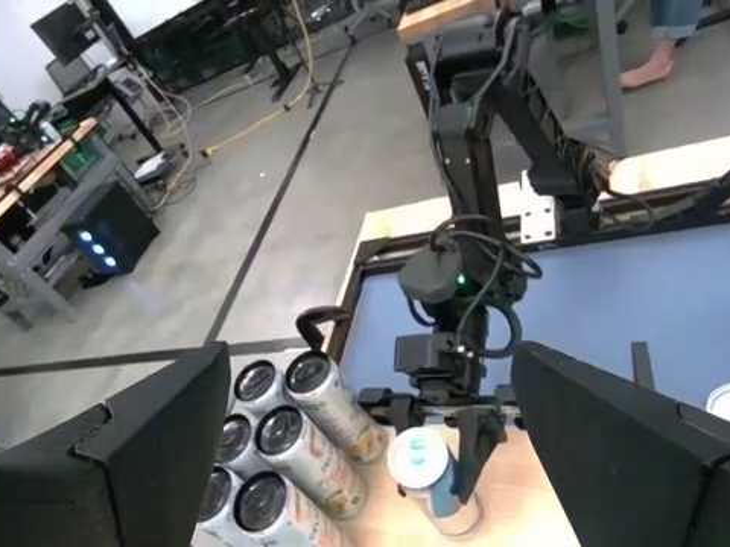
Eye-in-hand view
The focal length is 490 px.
Guess how far the point at column 542, row 254 is from the lens. Tell me briefly.
Answer:
About 79 centimetres from the camera.
Find which of the point at column 239, row 152 and the point at column 152, row 333 lies farther from the camera. Answer in a sentence.
Answer:
The point at column 239, row 152 is further.
Work out how far the point at column 192, row 263 is from the camera's viewpoint. Tell me briefly.
Answer:
Depth: 311 centimetres.
How long would a straight line from the point at column 239, row 152 to the point at column 136, row 392 be? Tell me briefly.
Answer:
Approximately 448 centimetres.
For the log: distance between the point at column 542, row 254 and the point at column 701, row 307? Tell me briefly.
Answer:
Approximately 22 centimetres.
Give me the depth of the point at column 701, row 307. Answer in a sentence.
Answer:
It's about 62 centimetres away.
